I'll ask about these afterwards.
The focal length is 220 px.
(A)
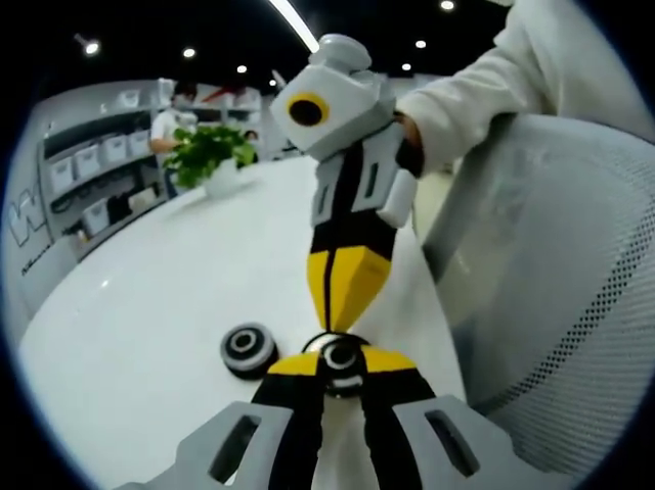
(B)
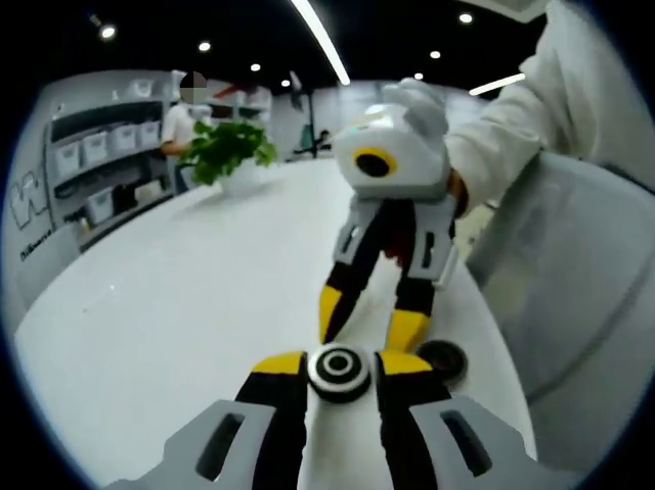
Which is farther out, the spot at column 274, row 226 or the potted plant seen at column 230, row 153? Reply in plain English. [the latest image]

the potted plant seen at column 230, row 153

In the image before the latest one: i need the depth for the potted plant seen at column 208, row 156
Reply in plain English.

Approximately 23.6 inches.

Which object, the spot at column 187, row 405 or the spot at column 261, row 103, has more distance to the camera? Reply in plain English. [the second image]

The spot at column 261, row 103 is the farther one.

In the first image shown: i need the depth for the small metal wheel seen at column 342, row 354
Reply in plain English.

Its depth is about 4.7 inches.

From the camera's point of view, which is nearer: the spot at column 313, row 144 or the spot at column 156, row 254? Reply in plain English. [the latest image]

The spot at column 156, row 254 is nearer.

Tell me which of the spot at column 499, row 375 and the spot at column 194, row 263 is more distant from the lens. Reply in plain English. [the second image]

The spot at column 194, row 263 lies farther out.

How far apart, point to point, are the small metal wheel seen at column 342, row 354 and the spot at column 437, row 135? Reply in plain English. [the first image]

Close to 7.7 inches.

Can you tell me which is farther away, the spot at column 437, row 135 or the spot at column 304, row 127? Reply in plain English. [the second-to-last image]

The farther one is the spot at column 437, row 135.

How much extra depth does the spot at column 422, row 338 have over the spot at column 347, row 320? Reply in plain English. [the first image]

The spot at column 422, row 338 is 1.3 inches farther back.

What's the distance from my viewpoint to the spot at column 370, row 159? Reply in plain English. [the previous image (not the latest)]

Somewhere near 5.0 inches.

